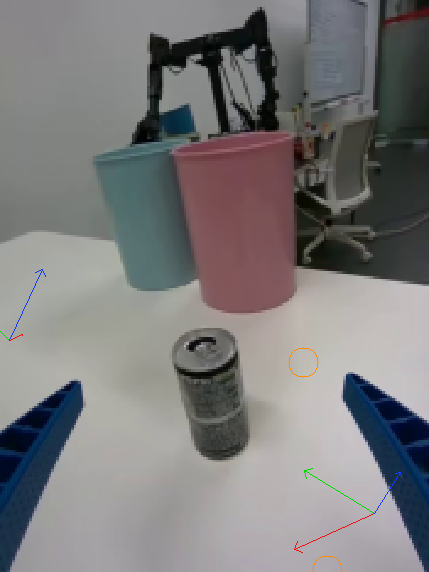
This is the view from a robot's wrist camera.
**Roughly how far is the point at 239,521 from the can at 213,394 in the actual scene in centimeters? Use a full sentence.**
From the point at 239,521 to the can at 213,394 it is 9.3 centimetres.

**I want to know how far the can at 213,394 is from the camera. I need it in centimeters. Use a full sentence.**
From the lens, the can at 213,394 is about 26.3 centimetres away.

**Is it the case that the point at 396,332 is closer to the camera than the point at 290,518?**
no

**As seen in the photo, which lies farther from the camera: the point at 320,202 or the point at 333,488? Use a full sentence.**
When the point at 320,202 and the point at 333,488 are compared by camera distance, the farther is the point at 320,202.

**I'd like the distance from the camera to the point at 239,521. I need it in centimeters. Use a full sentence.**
The point at 239,521 lies at roughly 25.2 centimetres from the camera.

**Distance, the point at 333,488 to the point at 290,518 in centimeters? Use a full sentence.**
The distance from the point at 333,488 to the point at 290,518 is 4.2 centimetres.

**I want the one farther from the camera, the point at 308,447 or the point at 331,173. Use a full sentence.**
Measured from the camera, the farther of the point at 308,447 and the point at 331,173 is the point at 331,173.

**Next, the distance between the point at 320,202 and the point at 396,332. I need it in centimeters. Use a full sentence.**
The actual distance between the point at 320,202 and the point at 396,332 is close to 204.9 centimetres.

